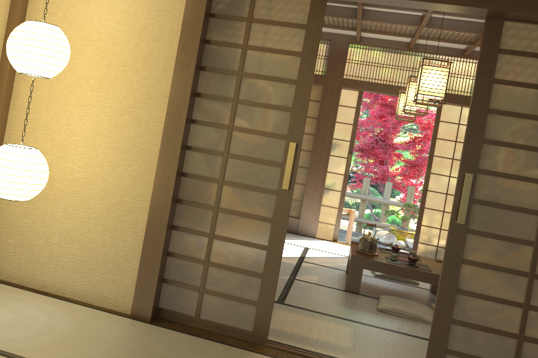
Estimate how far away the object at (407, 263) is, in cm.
583.6
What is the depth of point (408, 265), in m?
5.722
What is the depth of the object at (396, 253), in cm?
639.2
